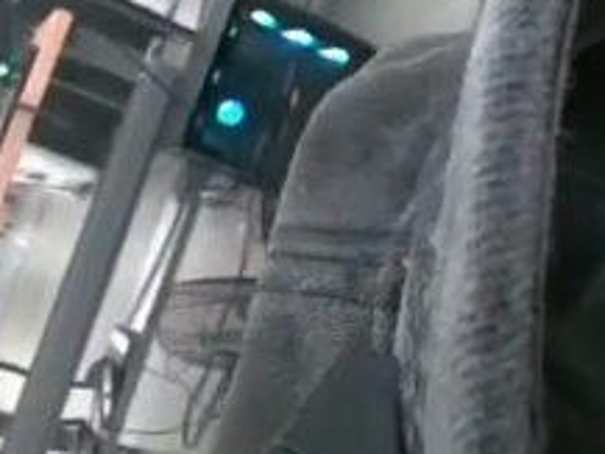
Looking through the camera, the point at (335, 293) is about 0.13 m away.
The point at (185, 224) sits 2.68 m from the camera.
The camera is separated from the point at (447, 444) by 0.07 m.
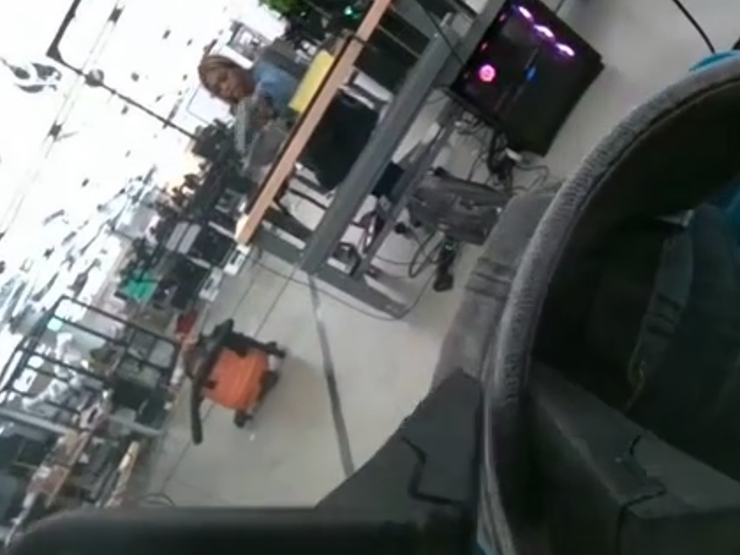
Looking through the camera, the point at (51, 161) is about 3.46 m away.
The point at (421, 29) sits 2.51 m from the camera.
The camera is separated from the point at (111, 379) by 4.20 m.
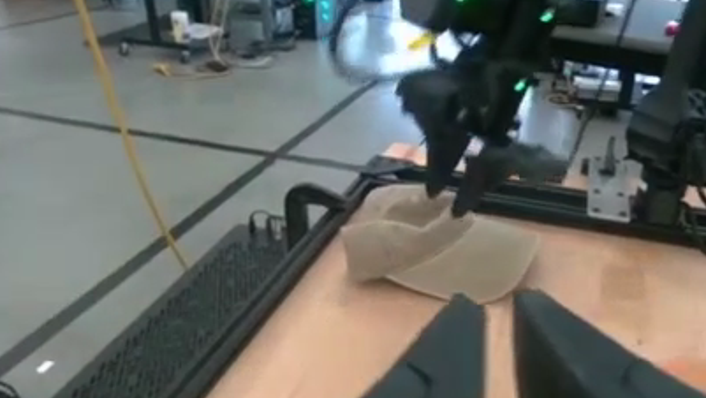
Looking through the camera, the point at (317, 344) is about 0.50 m away.
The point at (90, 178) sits 2.83 m from the camera.
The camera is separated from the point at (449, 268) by 0.56 m.
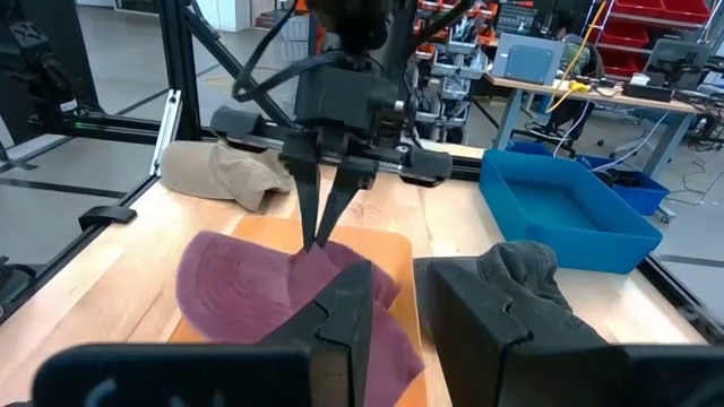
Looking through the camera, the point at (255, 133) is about 0.28 m away.
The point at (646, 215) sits 2.46 m from the camera.
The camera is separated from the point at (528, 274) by 0.42 m.
